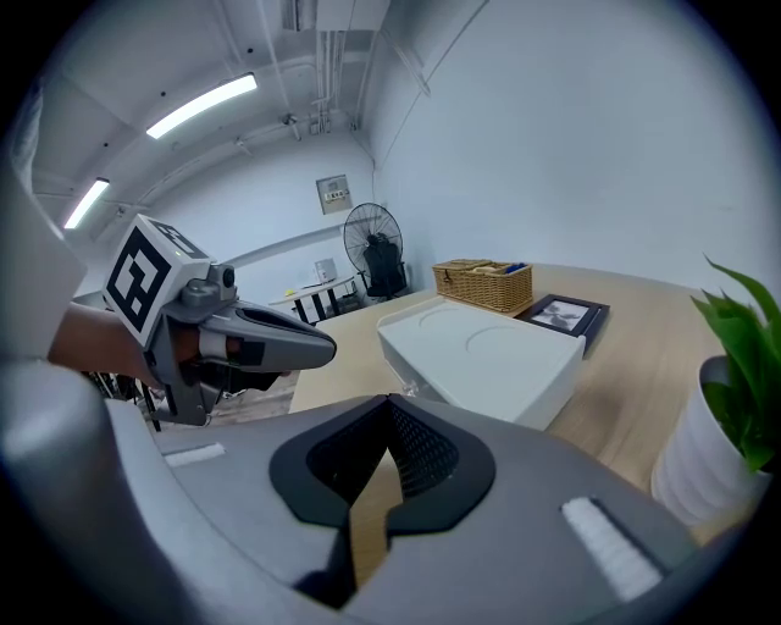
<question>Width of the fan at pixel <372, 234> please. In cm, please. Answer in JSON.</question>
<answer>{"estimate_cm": 63.8}</answer>
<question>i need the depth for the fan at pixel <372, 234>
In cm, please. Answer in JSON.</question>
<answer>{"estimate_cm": 196.0}</answer>
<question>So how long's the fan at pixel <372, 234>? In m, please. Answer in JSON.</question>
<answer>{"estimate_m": 1.184}</answer>
